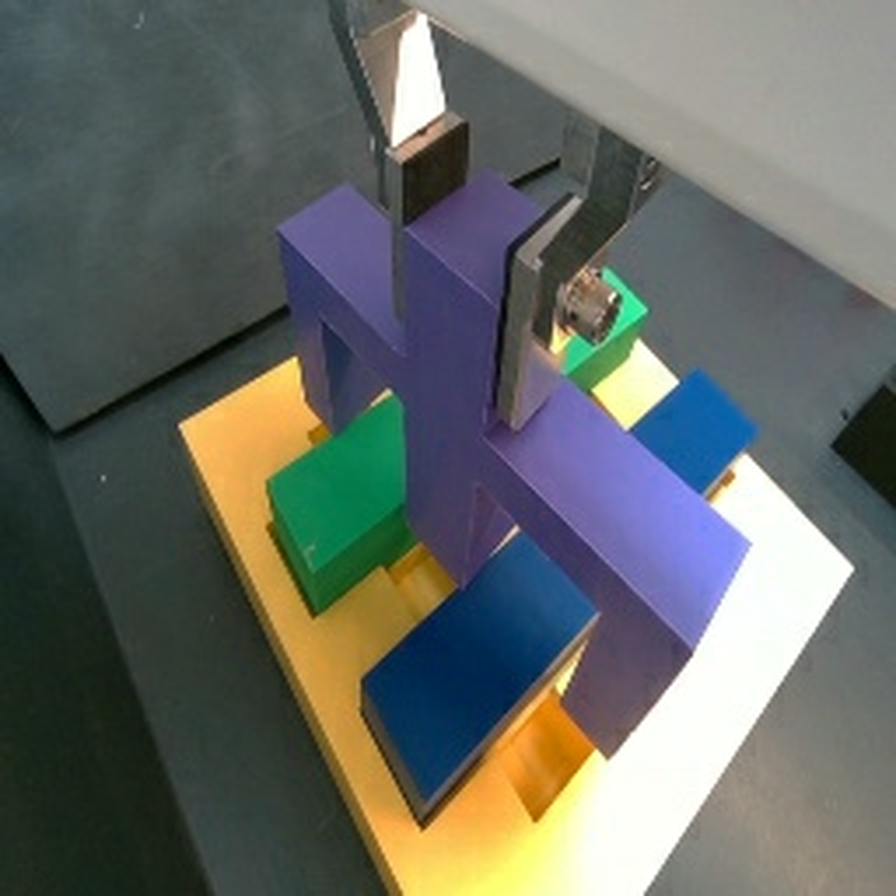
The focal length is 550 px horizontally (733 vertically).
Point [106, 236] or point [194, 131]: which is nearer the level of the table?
point [106, 236]
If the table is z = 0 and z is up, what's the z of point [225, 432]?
around 5.3 centimetres
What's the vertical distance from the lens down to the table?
around 26.1 centimetres
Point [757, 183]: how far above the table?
around 22.9 centimetres
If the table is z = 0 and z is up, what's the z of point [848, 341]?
around 0.0 centimetres
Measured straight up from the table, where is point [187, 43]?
around 10.3 centimetres
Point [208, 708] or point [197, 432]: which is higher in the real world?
point [197, 432]
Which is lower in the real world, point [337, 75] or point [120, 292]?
point [120, 292]
